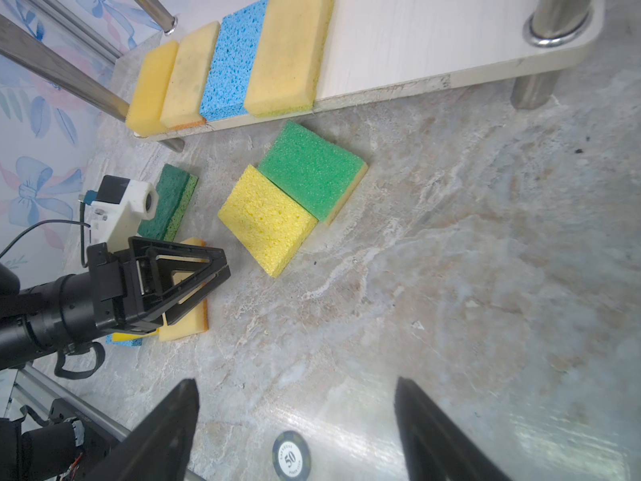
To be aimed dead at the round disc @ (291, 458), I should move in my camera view down.
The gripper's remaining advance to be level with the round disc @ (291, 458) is eight centimetres.
